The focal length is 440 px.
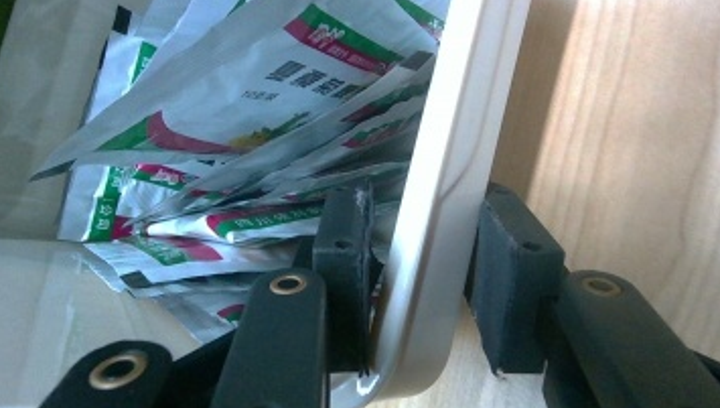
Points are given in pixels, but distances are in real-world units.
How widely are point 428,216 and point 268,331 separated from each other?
32 millimetres

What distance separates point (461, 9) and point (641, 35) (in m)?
0.065

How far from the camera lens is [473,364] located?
12.6 cm

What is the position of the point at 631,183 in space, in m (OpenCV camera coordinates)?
(0.066, -0.005, 0.104)

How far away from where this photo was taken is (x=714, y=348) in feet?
0.280

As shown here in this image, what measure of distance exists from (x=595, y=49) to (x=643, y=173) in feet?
0.126

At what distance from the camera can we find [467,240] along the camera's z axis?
8.3 centimetres

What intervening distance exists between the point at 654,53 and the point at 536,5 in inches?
1.68

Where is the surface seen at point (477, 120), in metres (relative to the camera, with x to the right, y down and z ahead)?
(0.021, -0.015, 0.079)

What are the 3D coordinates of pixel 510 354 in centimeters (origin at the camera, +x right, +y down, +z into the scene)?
(2.6, 2.6, 7.4)

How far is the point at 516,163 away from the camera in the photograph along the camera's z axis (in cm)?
12.9

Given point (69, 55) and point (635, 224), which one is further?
point (69, 55)

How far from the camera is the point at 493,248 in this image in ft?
0.254

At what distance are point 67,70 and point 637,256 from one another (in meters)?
0.183

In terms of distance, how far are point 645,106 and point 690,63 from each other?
0.013 metres

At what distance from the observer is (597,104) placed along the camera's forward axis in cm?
11.4

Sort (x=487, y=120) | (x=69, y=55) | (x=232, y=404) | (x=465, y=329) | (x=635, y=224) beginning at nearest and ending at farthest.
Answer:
(x=232, y=404), (x=487, y=120), (x=635, y=224), (x=465, y=329), (x=69, y=55)

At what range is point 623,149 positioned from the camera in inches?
4.20

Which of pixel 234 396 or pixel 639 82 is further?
pixel 639 82

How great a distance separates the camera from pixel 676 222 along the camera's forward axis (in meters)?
0.095

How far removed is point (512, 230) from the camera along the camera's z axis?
74 millimetres

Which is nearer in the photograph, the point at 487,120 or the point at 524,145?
the point at 487,120

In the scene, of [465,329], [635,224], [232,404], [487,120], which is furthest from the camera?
[465,329]
